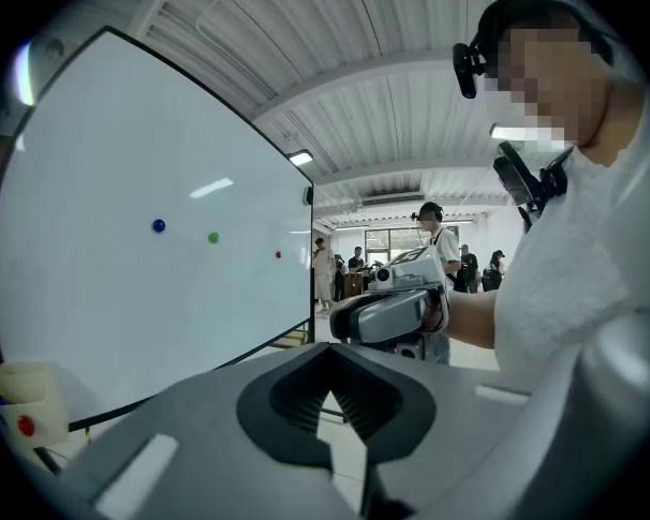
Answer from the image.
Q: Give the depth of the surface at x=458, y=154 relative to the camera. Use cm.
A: approximately 189.4 centimeters
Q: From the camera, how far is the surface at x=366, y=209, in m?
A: approximately 3.879 meters
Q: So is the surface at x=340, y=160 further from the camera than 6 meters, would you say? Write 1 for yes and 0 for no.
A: 0
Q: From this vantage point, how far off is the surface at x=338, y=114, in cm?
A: approximately 153.5 centimeters
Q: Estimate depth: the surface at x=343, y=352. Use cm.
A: approximately 9.5 centimeters
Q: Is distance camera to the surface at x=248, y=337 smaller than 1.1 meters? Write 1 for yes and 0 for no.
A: 1
